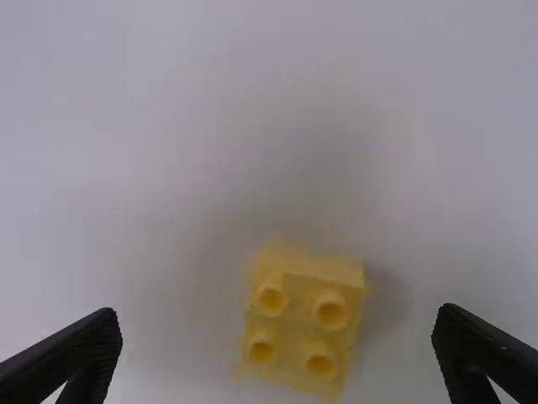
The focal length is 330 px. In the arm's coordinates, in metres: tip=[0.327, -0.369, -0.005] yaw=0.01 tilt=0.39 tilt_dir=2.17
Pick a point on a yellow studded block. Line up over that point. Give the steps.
Yellow studded block: pixel (296, 332)
Where the gripper would land: (278, 324)
Gap right in the picture: about 0.005 m
Gap up in the picture: about -0.003 m
Picture right, in the arm's axes = (cos(yaw), sin(yaw)) = (cos(0.01), sin(0.01)) = (1.000, 0.010)
Picture up, in the arm's axes = (-sin(yaw), cos(yaw)) = (-0.010, 1.000)
Move = gap right * picture right + gap up * picture up = 0.005 * (1.000, 0.010) + (-0.003) * (-0.010, 1.000) = (0.005, -0.003) m
Target = tip + move = (0.327, -0.369) + (0.005, -0.003) = (0.332, -0.372) m
Length of the move = sqrt(0.005^2 + (-0.003)^2) = 0.006 m
Lined up already (within 0.02 m)? 0.006 < 0.02, so yes
